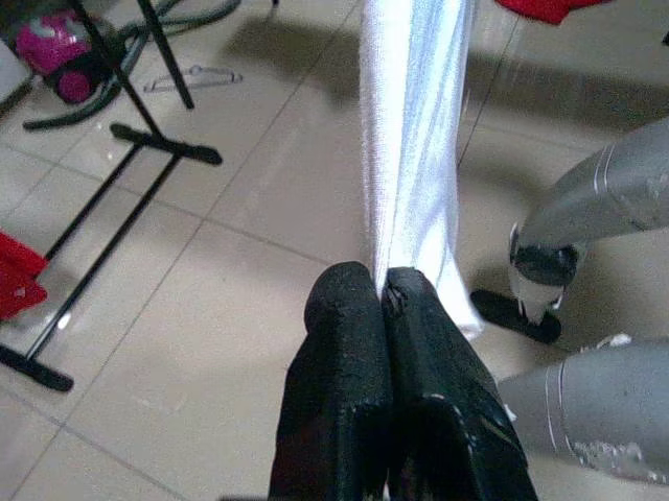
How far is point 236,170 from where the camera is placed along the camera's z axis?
114.2 cm

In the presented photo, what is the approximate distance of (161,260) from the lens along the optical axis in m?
1.021

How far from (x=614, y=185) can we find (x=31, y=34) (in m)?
1.496

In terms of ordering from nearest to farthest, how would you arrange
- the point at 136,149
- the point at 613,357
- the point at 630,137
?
1. the point at 613,357
2. the point at 630,137
3. the point at 136,149

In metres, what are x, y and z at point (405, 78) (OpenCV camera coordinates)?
(0.012, -0.031, 0.076)

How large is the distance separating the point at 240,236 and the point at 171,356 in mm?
317

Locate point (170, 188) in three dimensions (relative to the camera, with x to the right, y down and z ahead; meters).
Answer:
(-0.446, -0.171, 1.132)

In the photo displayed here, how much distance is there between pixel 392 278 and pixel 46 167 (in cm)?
140.7

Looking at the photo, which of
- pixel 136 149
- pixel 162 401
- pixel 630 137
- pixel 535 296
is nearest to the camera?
pixel 630 137

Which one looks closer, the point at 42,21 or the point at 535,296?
the point at 535,296

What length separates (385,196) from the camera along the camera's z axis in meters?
0.081

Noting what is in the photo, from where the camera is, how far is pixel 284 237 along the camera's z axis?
1.031 m

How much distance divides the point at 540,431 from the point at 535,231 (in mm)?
289

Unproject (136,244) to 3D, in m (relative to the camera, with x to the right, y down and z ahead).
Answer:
(-0.499, -0.018, 1.048)

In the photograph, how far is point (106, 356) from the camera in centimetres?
91.4

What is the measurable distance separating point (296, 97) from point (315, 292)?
1.266 metres

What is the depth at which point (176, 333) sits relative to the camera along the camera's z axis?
0.929 metres

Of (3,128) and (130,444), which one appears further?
(3,128)

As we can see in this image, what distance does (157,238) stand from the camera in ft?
3.459

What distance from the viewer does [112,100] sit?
4.300 feet

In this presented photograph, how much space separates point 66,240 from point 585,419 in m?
1.150

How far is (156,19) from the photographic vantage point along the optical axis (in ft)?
3.384

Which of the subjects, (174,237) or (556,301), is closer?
(556,301)
